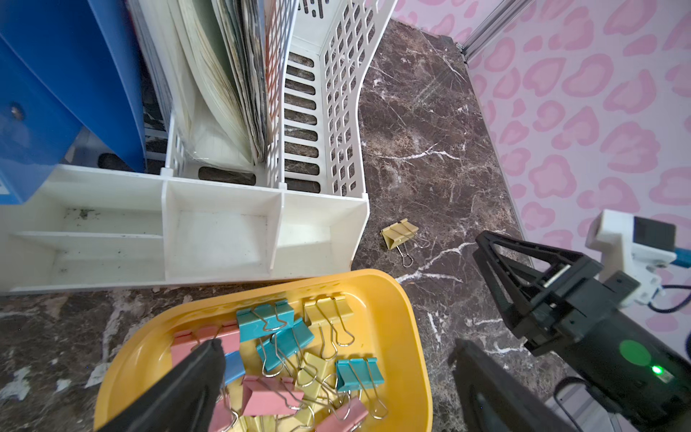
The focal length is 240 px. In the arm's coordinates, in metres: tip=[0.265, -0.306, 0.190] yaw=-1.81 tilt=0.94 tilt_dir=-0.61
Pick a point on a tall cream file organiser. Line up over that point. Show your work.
Tall cream file organiser: pixel (260, 237)
Spot straight below the gripper: (262, 334)
Error right in the image: about -0.013 m
Error up in the image: about 0.082 m
Image right, in the arm's axes = (cos(yaw), sin(yaw)) = (cos(-1.81), sin(-1.81)) = (-0.237, -0.972)
Image up, in the arm's axes = (-sin(yaw), cos(yaw)) = (0.972, -0.237)
Move = error right * image right + error up * image up = -0.013 * (-0.237, -0.972) + 0.082 * (0.972, -0.237) = (0.083, -0.007) m
Target = tip + move = (0.265, -0.306) + (0.083, -0.007) = (0.348, -0.313) m
Distance to move = sqrt(0.083^2 + (-0.007)^2) = 0.083 m
Lined up before the move (within 0.02 m)? 0.083 >= 0.02, so no
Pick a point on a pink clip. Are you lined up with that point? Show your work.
Pink clip: pixel (272, 401)
Spot straight below the gripper: (262, 334)
Error right in the image: about 0.011 m
Error up in the image: about -0.047 m
Image right, in the arm's axes = (cos(yaw), sin(yaw)) = (cos(-1.81), sin(-1.81)) = (-0.237, -0.972)
Image up, in the arm's axes = (-sin(yaw), cos(yaw)) = (0.972, -0.237)
Move = error right * image right + error up * image up = 0.011 * (-0.237, -0.972) + (-0.047) * (0.972, -0.237) = (-0.048, 0.000) m
Target = tip + move = (0.265, -0.306) + (-0.048, 0.000) = (0.217, -0.306) m
Distance to move = sqrt((-0.048)^2 + 0.000^2) = 0.048 m
Lined up (within 0.02 m)? 0.048 >= 0.02, so no
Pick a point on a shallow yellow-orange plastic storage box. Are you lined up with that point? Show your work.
Shallow yellow-orange plastic storage box: pixel (382, 326)
Spot straight below the gripper: (262, 334)
Error right in the image: about 0.136 m
Error up in the image: about 0.005 m
Image right, in the arm's axes = (cos(yaw), sin(yaw)) = (cos(-1.81), sin(-1.81)) = (-0.237, -0.972)
Image up, in the arm's axes = (-sin(yaw), cos(yaw)) = (0.972, -0.237)
Move = error right * image right + error up * image up = 0.136 * (-0.237, -0.972) + 0.005 * (0.972, -0.237) = (-0.027, -0.133) m
Target = tip + move = (0.265, -0.306) + (-0.027, -0.133) = (0.238, -0.439) m
Distance to move = sqrt((-0.027)^2 + (-0.133)^2) = 0.136 m
Lined up (within 0.02 m)? 0.136 >= 0.02, so no
